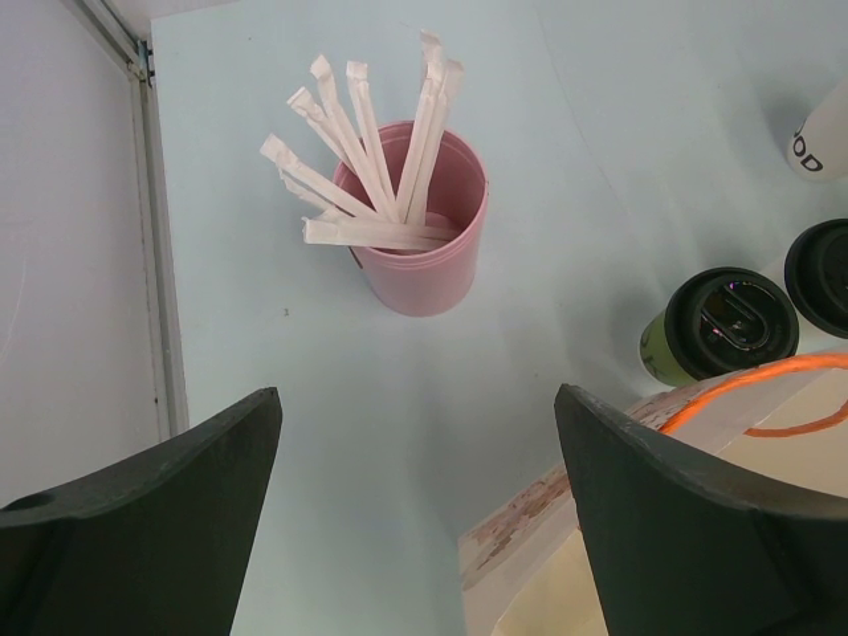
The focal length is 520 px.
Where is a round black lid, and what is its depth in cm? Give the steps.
Position in the image: (816, 259)
Opposite edges: (816, 225), (816, 326)
Apparent size = 326 - 225 = 101 px
Real size ~ 7.6 cm
Distance from the camera = focal length * real size / apparent size = 520 * 7.6 / 101 = 39.1 cm
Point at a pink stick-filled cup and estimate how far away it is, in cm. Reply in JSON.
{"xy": [425, 284], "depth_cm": 40.6}
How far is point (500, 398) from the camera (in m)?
0.468
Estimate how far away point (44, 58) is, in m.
0.464
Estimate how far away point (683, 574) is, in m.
0.073
